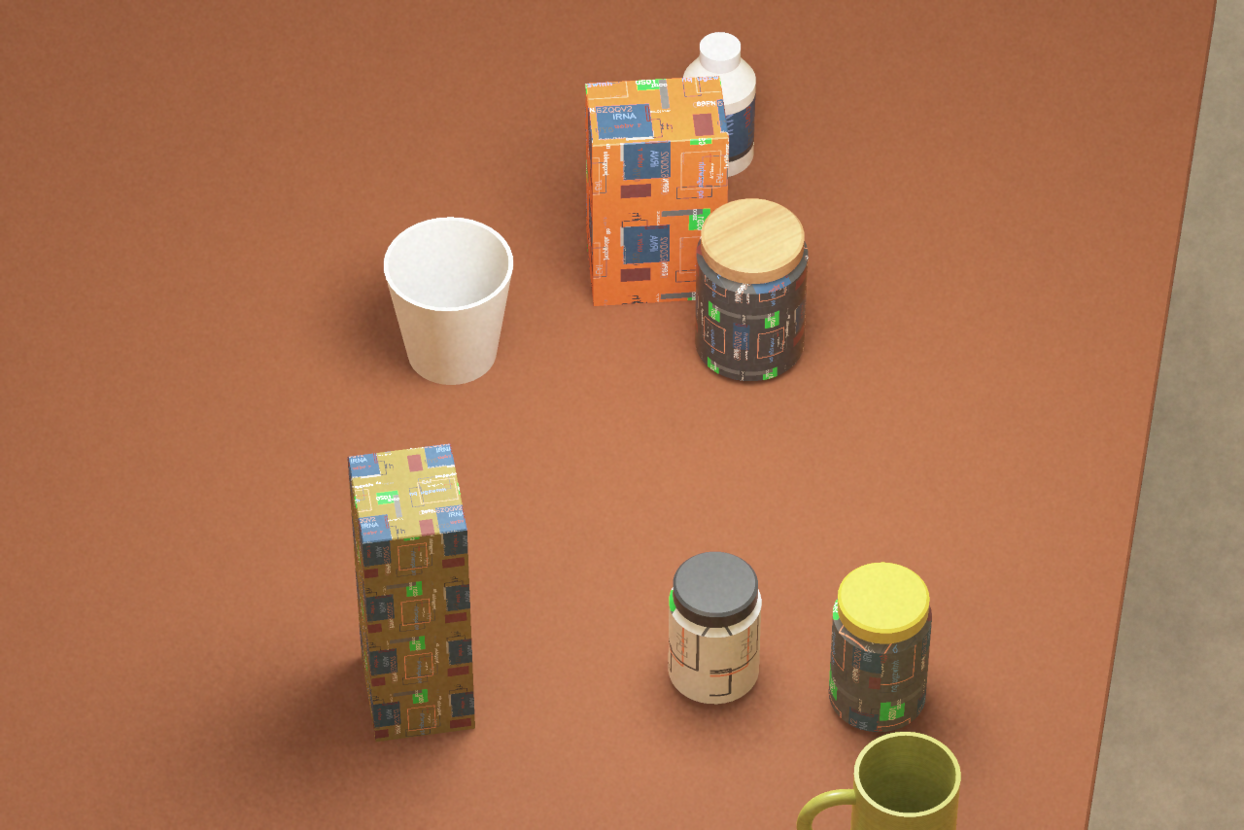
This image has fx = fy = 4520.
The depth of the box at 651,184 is 3.17 m.
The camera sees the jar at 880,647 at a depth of 2.93 m.
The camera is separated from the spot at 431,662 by 2.94 m.
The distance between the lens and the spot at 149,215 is 3.32 m.
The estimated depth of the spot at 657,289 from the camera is 3.25 m.
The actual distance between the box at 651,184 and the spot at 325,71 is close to 0.37 m.
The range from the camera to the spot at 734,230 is 3.15 m.
